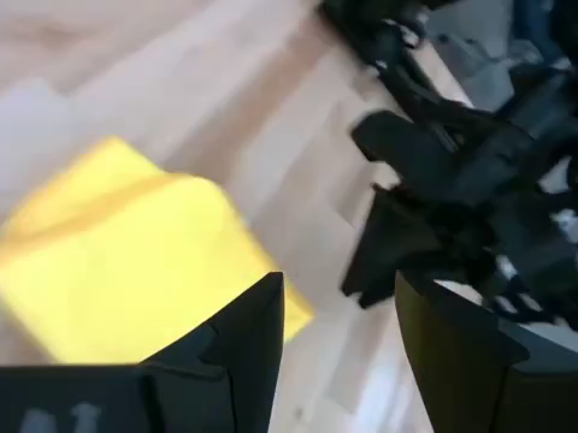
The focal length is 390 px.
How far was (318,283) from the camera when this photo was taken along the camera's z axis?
1.125 feet

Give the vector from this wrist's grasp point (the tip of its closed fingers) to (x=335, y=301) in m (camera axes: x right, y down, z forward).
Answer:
(0.028, 0.056, 0.240)

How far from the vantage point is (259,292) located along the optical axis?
90 mm

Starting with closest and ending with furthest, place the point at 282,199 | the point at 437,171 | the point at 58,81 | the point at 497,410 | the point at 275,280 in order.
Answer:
1. the point at 497,410
2. the point at 275,280
3. the point at 437,171
4. the point at 58,81
5. the point at 282,199

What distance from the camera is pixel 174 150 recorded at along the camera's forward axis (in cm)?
29.4

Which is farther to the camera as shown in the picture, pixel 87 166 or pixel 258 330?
pixel 87 166

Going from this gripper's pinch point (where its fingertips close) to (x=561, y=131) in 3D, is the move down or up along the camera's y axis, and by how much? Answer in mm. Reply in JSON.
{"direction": "up", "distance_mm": 71}

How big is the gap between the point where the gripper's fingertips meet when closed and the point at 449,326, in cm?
4.0

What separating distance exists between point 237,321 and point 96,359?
0.589ft

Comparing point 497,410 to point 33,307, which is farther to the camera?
point 33,307

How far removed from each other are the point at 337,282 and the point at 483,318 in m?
0.287

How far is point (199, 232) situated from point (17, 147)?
116 mm

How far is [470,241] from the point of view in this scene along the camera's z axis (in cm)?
23.5

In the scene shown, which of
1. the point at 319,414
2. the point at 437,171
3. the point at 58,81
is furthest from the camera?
the point at 319,414

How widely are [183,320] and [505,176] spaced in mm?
216

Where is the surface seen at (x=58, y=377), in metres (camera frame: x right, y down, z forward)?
(-0.021, 0.014, 0.035)

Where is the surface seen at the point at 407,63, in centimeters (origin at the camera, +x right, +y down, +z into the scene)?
(15.3, -19.7, 49.6)

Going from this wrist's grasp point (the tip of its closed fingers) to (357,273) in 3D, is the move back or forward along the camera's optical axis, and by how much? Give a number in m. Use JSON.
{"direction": "forward", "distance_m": 0.151}

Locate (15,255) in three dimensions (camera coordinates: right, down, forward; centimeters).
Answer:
(-13.6, 2.0, 19.7)

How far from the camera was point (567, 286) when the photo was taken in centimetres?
21.3

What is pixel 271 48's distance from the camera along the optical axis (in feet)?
1.275

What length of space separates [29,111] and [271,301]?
23.5 centimetres

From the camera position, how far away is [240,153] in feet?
1.082

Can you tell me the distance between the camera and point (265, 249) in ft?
1.045

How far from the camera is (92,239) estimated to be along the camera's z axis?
22.1 centimetres

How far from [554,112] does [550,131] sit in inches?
0.49
